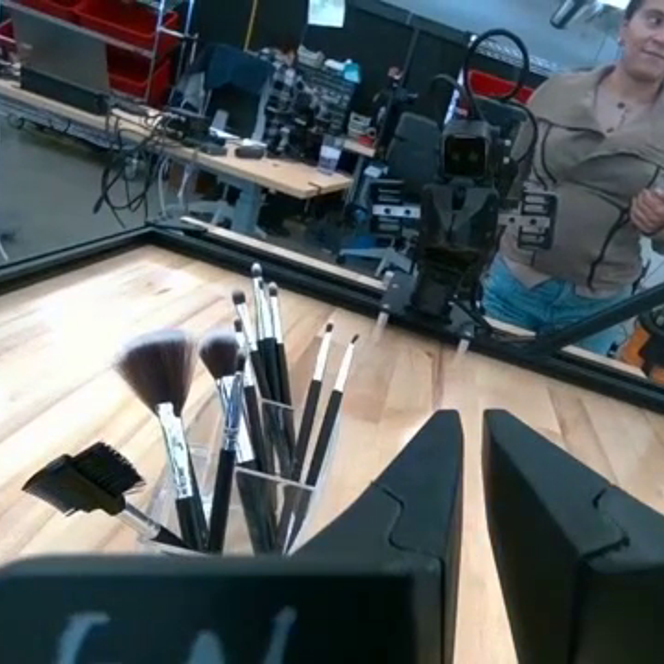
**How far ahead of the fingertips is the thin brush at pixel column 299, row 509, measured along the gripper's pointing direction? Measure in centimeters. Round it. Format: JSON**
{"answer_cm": 15}

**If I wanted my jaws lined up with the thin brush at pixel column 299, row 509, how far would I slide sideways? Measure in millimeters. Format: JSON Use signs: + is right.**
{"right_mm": -71}

